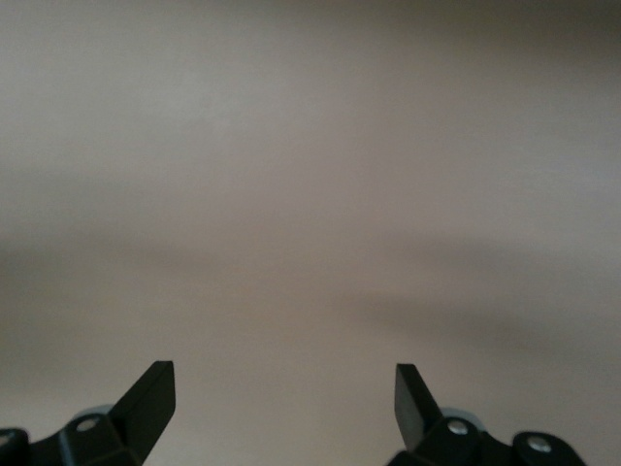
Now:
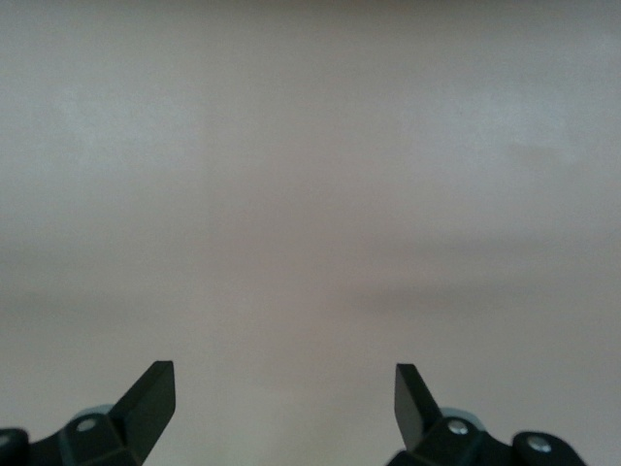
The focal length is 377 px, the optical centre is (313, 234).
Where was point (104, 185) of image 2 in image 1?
[240, 215]
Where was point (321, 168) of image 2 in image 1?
[499, 240]
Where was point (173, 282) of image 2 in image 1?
[292, 334]
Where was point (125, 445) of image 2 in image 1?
on the gripper
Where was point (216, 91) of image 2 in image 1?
[392, 129]
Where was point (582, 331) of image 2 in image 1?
out of view
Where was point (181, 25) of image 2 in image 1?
[368, 46]
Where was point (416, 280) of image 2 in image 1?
[586, 395]
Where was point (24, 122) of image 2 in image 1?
[171, 132]
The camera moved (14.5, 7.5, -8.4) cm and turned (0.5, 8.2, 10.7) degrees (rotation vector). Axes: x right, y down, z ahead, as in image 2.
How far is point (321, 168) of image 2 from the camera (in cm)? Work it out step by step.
Same point in image 1: (499, 240)
Lens distortion: small
Without the rotation = (499, 240) rotated by (-0.5, -8.2, -10.7) degrees = (435, 215)
Disparity in x = 435 - 321 = 114 px
Pixels from centre = 435 - 313 = 122 px
Depth = (focal length * move right - pixels from centre * move ahead) / disparity = (377 * 14.5 - 122 * (-8.4)) / 114 = (5466.5 - (-1024.8)) / 114 = 6491.3 / 114 = 56.9 cm
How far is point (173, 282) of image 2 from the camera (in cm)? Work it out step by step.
Same point in image 1: (292, 334)
Lens distortion: small
Without the rotation = (292, 334) rotated by (-0.5, -8.2, -10.7) degrees = (257, 346)
Disparity in x = 257 - 173 = 84 px
Pixels from centre = 257 - 313 = -56 px
Depth = (focal length * move right - pixels from centre * move ahead) / disparity = (377 * 14.5 - (-56) * (-8.4)) / 84 = (5466.5 - 470.4) / 84 = 4996.1 / 84 = 59.5 cm
